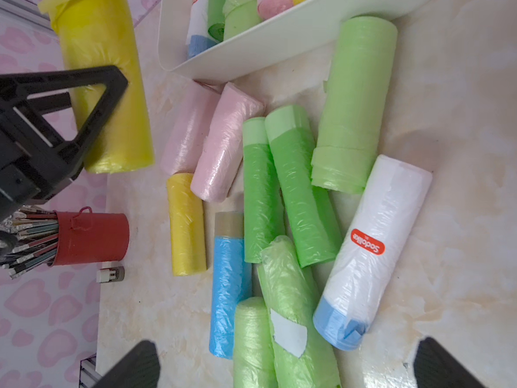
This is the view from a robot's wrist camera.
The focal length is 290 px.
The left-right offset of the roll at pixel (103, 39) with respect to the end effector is 127 mm left.
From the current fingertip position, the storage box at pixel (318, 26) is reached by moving 32 mm right, 93 mm up and 240 mm forward.
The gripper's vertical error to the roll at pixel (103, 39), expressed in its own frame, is 84 mm up.
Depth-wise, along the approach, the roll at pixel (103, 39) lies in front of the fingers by 164 mm.
